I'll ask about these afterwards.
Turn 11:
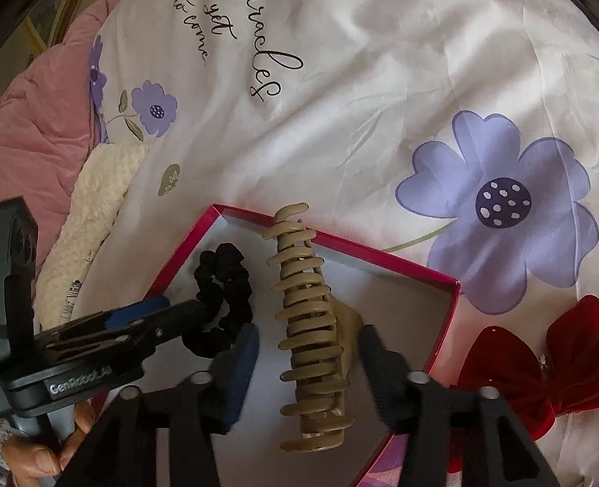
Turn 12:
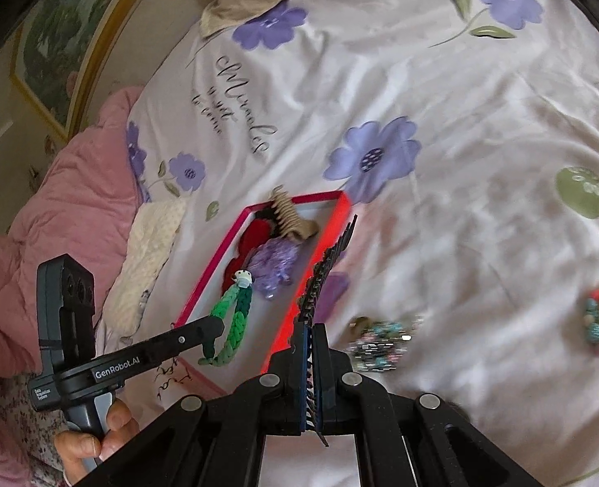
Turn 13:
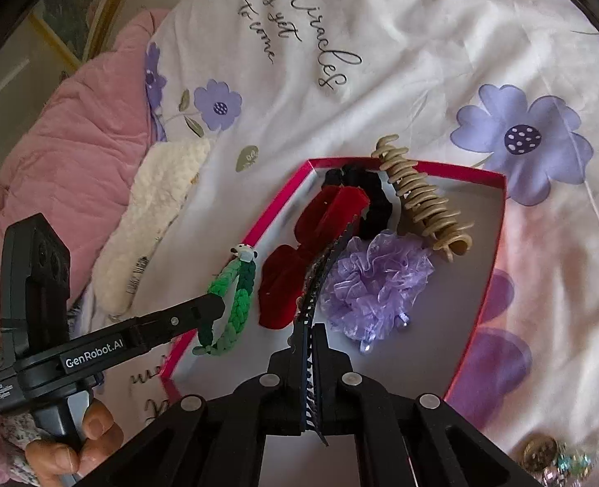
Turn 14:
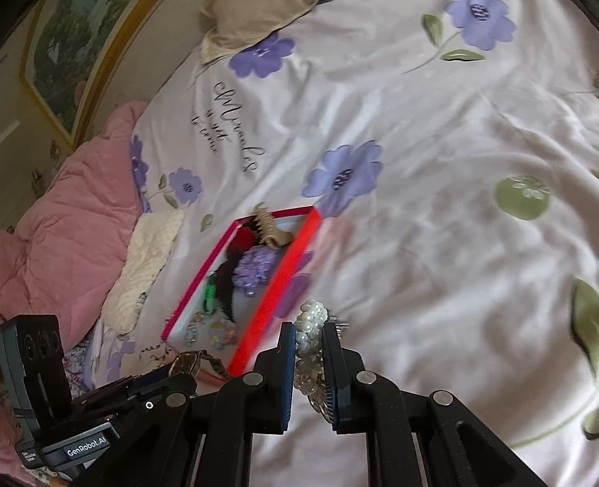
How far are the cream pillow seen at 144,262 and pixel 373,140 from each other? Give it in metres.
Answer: 0.724
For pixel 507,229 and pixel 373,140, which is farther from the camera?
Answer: pixel 373,140
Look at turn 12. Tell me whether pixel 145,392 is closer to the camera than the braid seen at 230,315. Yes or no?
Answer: no
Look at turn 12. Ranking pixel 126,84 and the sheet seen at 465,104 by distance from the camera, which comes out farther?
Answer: pixel 126,84
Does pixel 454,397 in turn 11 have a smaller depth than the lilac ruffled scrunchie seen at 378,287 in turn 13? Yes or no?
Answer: yes
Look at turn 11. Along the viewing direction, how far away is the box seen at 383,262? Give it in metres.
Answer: 0.142
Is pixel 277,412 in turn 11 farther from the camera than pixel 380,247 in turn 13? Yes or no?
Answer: no
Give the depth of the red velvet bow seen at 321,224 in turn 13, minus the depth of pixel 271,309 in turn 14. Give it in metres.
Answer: -0.127
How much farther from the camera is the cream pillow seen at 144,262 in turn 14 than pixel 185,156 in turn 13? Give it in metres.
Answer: 0.182
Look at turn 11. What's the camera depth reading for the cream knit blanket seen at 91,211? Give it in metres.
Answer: 0.399
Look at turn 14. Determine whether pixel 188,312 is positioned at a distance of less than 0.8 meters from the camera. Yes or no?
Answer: yes
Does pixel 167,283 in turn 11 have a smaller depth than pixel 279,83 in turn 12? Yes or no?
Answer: yes
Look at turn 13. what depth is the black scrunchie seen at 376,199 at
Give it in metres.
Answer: 0.209
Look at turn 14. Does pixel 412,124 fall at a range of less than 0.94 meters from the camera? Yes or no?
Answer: yes
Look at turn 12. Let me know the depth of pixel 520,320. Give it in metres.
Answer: 0.121
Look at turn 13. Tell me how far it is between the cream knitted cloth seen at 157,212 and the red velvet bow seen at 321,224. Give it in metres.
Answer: 0.427
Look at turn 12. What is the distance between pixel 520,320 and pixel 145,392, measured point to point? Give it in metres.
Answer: 0.484
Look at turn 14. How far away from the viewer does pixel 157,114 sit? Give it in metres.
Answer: 0.625
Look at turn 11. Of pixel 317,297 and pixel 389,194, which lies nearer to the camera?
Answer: pixel 317,297
